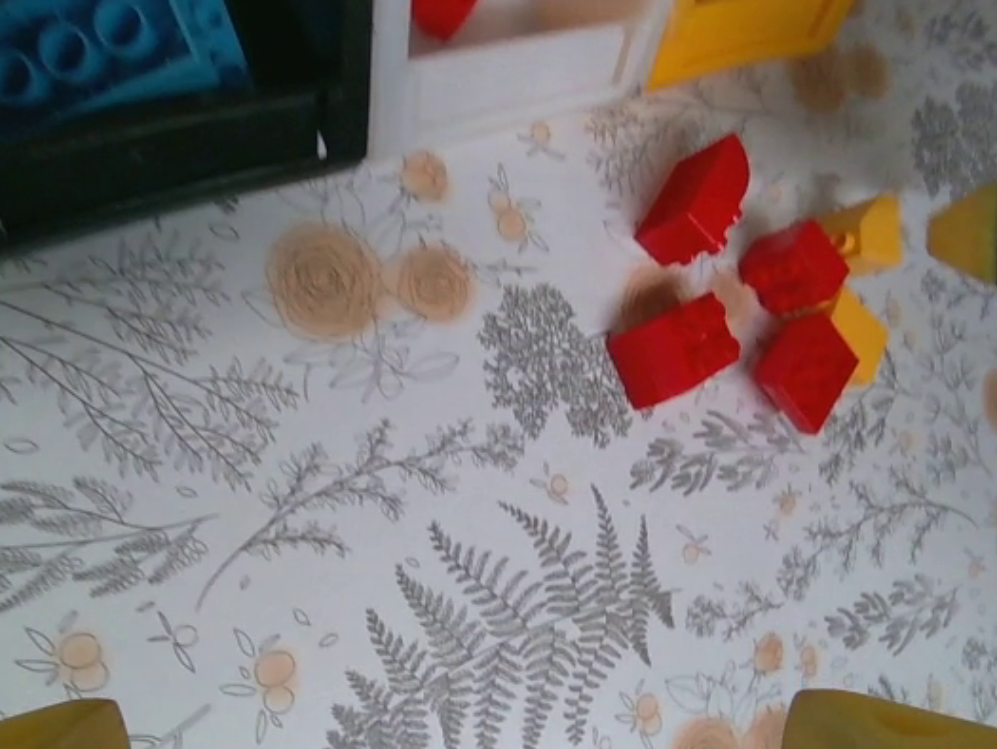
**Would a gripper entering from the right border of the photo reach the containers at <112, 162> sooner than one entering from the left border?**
No

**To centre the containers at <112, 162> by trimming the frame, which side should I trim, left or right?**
Right

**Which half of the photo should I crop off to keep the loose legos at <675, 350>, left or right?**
Left

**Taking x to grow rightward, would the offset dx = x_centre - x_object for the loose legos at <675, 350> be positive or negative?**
Negative

